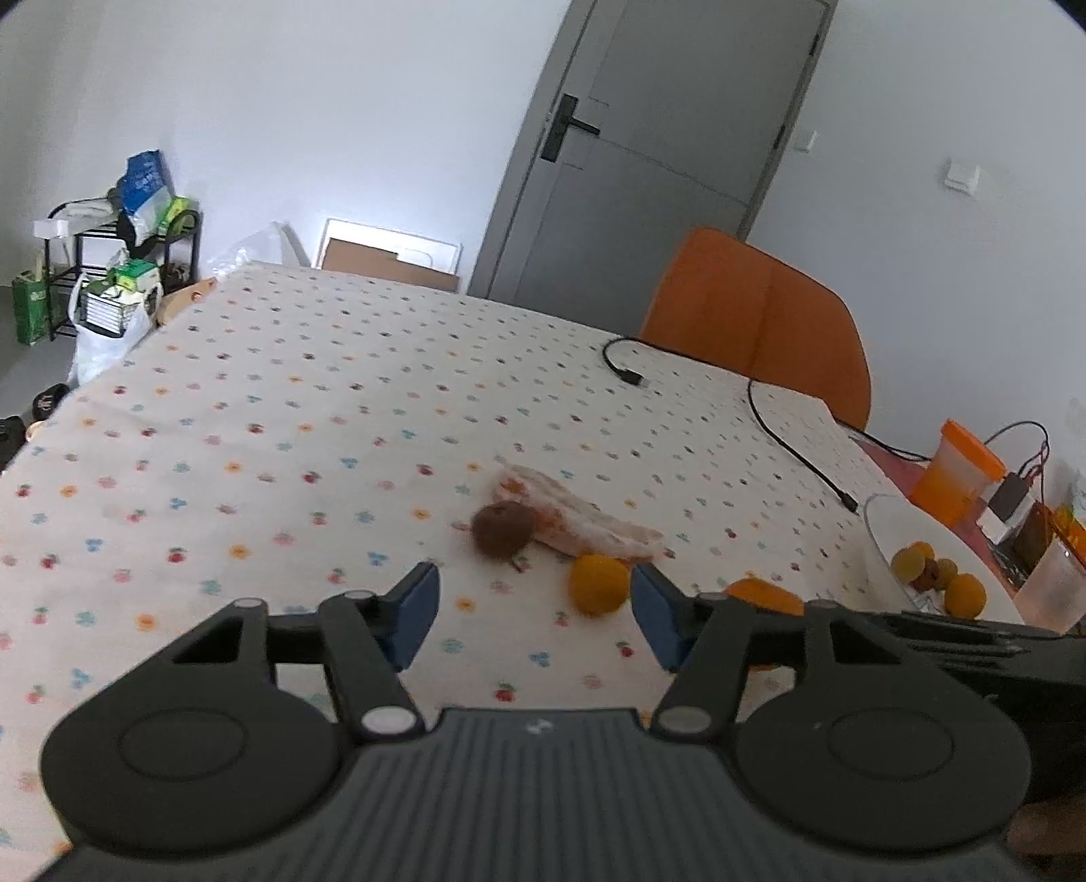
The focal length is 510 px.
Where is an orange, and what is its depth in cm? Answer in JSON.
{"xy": [597, 580], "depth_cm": 19.5}
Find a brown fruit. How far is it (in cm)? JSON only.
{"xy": [503, 528], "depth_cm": 20.3}
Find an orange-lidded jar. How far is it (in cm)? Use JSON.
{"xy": [963, 467], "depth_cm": 41.7}
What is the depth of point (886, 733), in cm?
4.8
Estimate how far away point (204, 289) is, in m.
1.318
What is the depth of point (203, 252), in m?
1.370
